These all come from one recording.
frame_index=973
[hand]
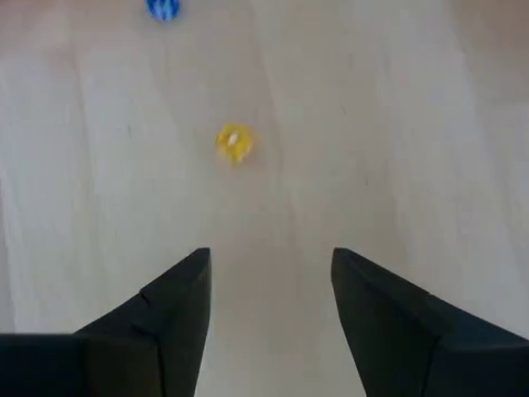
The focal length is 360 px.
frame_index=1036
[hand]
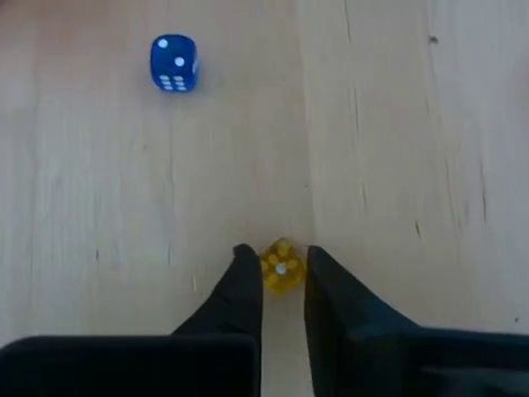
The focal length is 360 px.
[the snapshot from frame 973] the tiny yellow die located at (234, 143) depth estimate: 0.180 m
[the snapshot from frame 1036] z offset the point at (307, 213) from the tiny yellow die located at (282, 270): 0.030 m
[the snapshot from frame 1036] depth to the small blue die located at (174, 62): 0.114 m
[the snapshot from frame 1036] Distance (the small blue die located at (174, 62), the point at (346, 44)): 0.064 m
